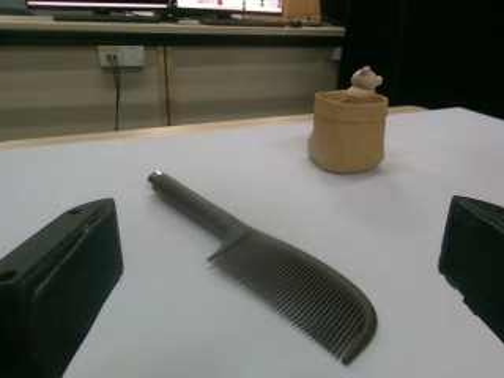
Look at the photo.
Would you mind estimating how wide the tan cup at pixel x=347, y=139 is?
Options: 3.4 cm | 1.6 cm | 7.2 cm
7.2 cm
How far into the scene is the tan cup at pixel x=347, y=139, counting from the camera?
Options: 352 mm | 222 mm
352 mm
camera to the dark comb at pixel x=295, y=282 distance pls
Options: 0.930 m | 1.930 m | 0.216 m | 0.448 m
0.216 m
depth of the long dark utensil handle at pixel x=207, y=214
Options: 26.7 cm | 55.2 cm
26.7 cm
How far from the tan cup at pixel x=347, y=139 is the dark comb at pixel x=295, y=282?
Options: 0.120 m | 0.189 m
0.189 m
